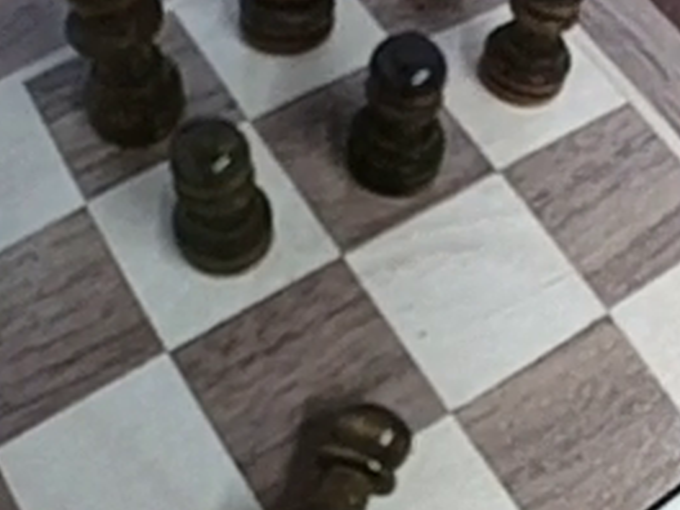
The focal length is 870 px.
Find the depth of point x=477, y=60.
Somewhere near 15.3 centimeters.
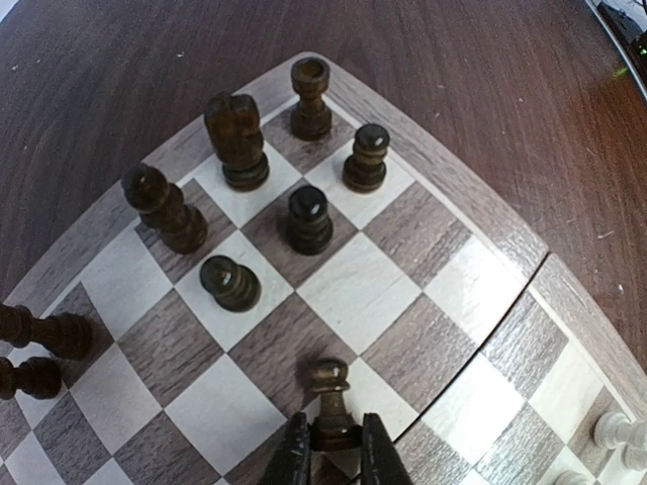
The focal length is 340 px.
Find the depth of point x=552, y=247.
Somewhere near 14.8 centimeters.
